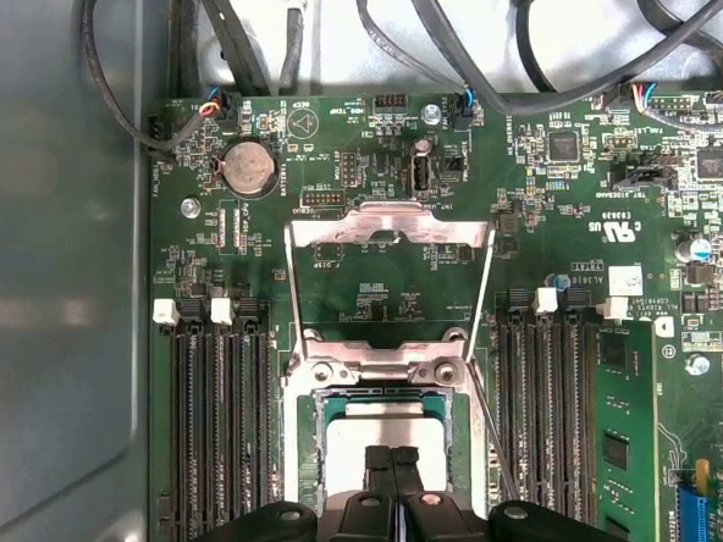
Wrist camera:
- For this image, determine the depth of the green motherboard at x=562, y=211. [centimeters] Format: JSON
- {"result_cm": 18.8}
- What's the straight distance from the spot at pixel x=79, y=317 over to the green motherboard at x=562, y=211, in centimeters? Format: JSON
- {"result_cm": 17.4}
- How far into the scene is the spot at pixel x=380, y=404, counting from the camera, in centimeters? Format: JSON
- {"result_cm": 17.4}
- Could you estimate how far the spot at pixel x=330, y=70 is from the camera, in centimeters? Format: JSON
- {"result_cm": 20.7}
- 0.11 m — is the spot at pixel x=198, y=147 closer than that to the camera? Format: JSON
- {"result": false}
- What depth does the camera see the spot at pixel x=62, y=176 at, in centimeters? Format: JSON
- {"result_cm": 14.1}
